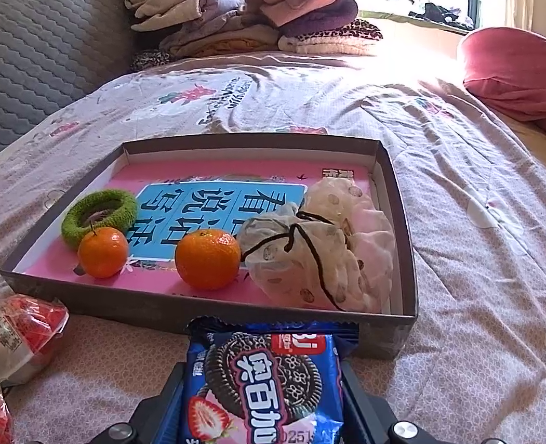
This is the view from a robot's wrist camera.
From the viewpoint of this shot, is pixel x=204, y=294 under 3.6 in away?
No.
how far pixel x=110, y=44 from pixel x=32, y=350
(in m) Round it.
Roughly 1.30 m.
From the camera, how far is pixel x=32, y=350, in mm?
Roughly 132 mm.
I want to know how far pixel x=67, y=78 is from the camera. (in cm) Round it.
Roughly 84 cm.
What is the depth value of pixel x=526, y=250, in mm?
Roughly 215 mm.
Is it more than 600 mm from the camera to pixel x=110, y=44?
Yes.
